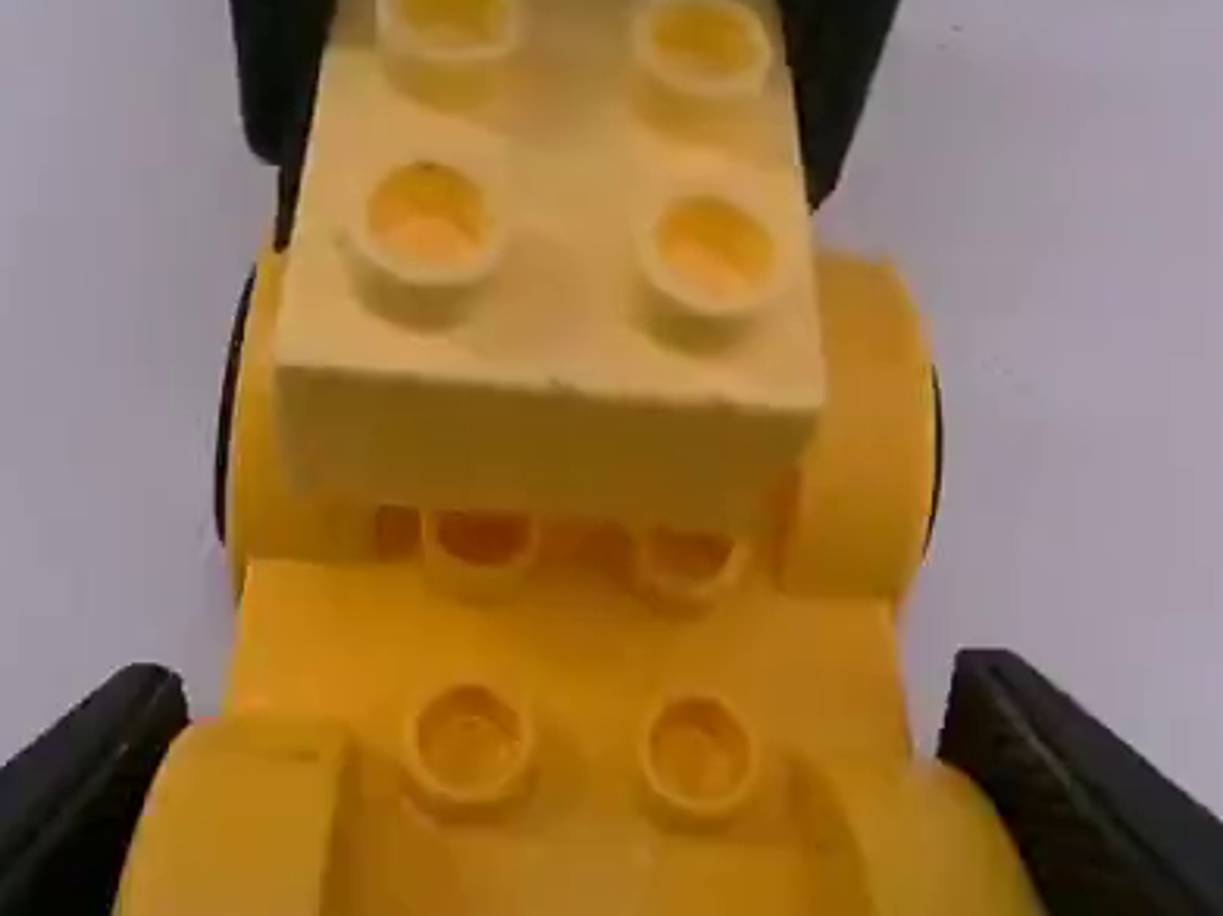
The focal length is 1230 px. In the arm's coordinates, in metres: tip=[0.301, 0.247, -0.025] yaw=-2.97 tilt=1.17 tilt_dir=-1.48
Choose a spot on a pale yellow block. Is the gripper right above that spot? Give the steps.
Pale yellow block: pixel (561, 173)
Going straight down, the gripper lands at: (581, 729)
Offset right in the image ≈ -0.008 m
Offset up in the image ≈ 0.020 m
Image right, in the arm's axes = (cos(yaw), sin(yaw)) = (cos(-2.97), sin(-2.97)) = (-0.985, -0.171)
Image up, in the arm's axes = (-sin(yaw), cos(yaw)) = (0.171, -0.985)
Move = offset right × image right + offset up × image up = -0.008 × (-0.985, -0.171) + 0.020 × (0.171, -0.985) = (0.011, -0.018) m
New position = tip + move = (0.301, 0.247) + (0.011, -0.018) = (0.312, 0.229) m
Distance to move = √(0.011² + (-0.018)²) = 0.021 m
Lined up (within 0.02 m)? 0.021 ≥ 0.02, so no
